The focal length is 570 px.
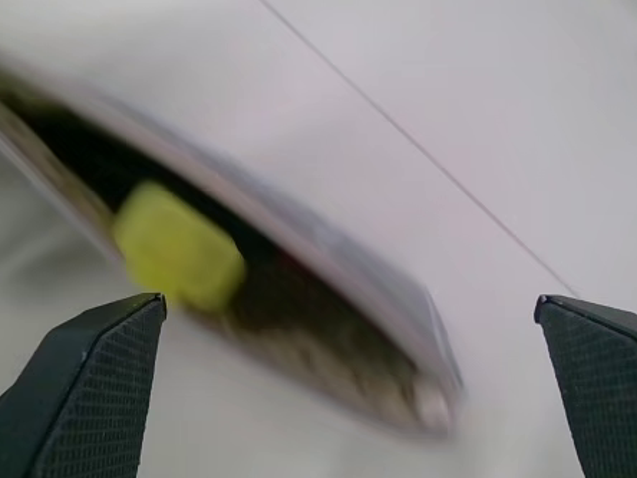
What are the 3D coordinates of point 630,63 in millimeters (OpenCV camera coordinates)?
(236, -132, 435)

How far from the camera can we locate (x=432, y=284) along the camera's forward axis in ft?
0.857

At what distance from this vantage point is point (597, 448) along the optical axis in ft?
0.269

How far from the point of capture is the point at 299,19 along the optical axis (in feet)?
1.162

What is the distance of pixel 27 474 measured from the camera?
0.055m

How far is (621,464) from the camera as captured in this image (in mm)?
75

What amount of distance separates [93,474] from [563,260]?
0.280 metres

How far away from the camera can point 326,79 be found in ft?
1.079

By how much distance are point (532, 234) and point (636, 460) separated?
245 mm

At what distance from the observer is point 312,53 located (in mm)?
339

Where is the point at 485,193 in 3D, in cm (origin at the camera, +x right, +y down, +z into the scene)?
(9.1, -2.5, 31.3)

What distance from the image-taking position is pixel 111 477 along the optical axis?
0.240 ft

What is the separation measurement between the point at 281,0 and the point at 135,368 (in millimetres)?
322

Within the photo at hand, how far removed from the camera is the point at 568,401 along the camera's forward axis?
0.092m

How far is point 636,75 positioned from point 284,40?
27.2 cm

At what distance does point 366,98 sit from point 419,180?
62 millimetres

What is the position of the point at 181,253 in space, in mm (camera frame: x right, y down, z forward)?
(-38, 4, 156)
